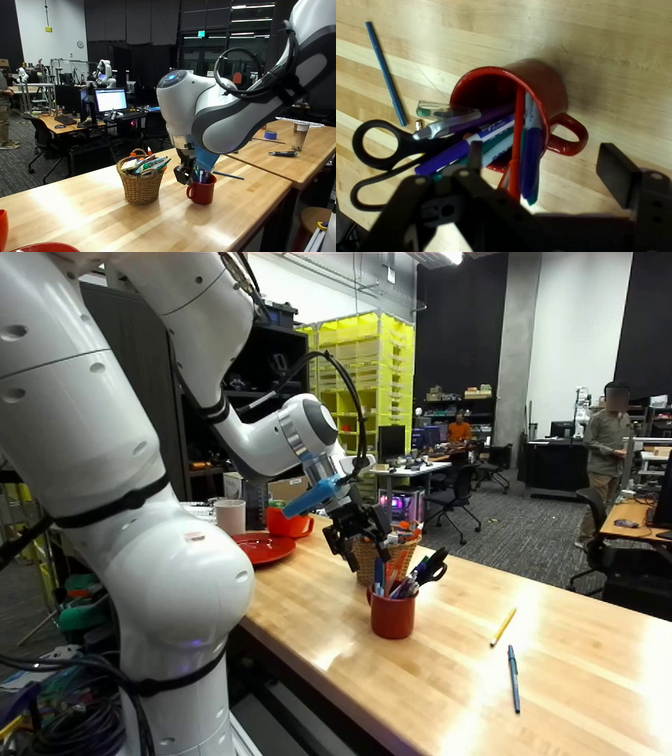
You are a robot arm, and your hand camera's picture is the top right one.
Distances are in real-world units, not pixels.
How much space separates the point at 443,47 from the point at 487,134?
5.68 inches

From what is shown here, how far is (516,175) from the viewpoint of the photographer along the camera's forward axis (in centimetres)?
18.2

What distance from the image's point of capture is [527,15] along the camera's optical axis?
9.66 inches

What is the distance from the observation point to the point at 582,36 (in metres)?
0.230

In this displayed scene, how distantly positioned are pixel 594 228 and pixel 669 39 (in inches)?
7.12

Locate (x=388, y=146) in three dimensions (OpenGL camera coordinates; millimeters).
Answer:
(-193, -34, -421)

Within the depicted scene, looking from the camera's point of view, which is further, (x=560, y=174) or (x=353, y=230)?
(x=353, y=230)

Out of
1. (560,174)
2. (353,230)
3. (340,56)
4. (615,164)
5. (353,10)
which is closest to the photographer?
(615,164)

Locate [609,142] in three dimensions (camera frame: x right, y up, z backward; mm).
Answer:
(102, -15, -251)

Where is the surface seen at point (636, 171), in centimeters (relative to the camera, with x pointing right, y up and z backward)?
(6.5, -2.2, -12.9)

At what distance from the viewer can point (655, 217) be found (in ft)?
0.286

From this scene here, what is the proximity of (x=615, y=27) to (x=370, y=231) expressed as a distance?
223 millimetres

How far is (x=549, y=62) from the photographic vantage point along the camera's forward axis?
0.824 ft

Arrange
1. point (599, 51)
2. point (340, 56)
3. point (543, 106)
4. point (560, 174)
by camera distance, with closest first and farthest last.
point (543, 106), point (599, 51), point (560, 174), point (340, 56)

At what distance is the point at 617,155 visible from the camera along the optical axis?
14.4 centimetres

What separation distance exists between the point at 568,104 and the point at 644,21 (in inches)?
3.66

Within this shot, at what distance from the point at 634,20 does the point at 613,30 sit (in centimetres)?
1.6

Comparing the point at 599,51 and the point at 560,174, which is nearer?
the point at 599,51

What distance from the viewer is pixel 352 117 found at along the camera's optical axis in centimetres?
44.2

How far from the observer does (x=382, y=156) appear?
0.440 meters

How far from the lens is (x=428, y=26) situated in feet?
0.990

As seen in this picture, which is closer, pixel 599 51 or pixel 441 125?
pixel 441 125

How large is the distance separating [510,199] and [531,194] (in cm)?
7.2
